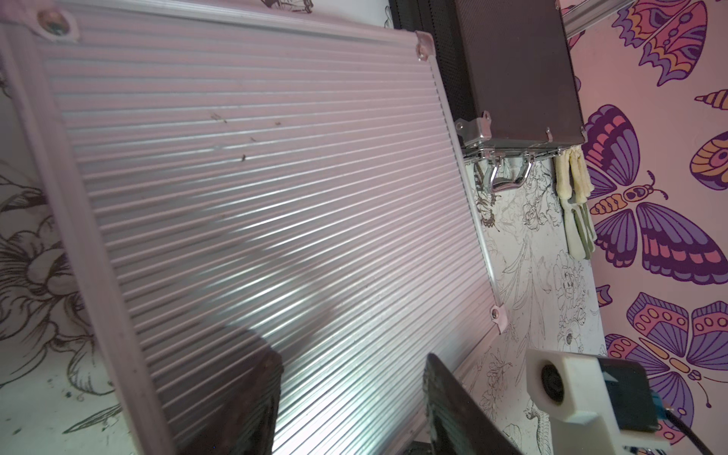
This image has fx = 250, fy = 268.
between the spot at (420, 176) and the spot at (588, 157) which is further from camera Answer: The spot at (588, 157).
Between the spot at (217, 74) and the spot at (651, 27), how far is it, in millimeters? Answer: 744 millimeters.
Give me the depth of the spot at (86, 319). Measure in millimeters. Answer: 113 millimeters.
